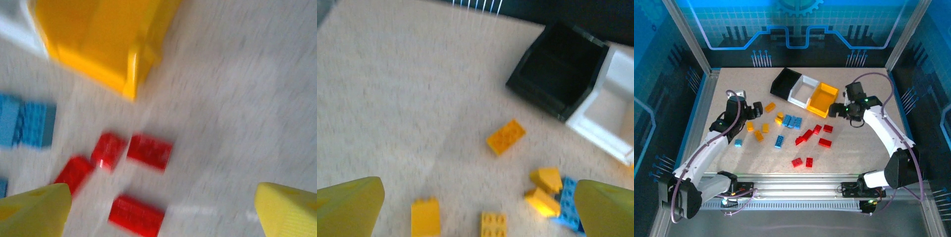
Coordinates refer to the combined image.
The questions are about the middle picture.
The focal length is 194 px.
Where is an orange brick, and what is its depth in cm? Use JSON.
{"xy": [505, 137], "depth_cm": 30.0}
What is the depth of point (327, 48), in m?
0.336
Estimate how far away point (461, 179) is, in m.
0.276
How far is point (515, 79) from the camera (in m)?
0.326
